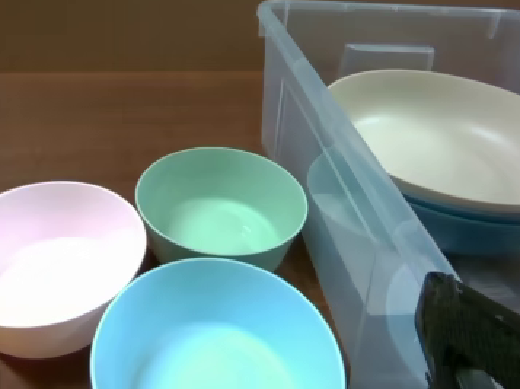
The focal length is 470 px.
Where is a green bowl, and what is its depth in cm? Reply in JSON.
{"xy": [223, 207], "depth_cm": 38.2}
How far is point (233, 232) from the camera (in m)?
0.360
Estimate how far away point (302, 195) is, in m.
0.328
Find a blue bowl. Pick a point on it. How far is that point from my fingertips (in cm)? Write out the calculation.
Where the fingertips would meet: at (189, 295), depth ≈ 9.5 cm
Blue bowl: at (210, 325), depth ≈ 27.8 cm
Ahead = object depth − fingertip depth = 27.8 − 9.5 = 18.3 cm
Right of the fingertips ≈ 1.1 cm
Down from the fingertips ≈ 8.3 cm
Total distance = √(ahead² + right² + down²) = √(18.3² + 1.1² + 8.3²) = 20.1 cm
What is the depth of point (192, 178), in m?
0.379
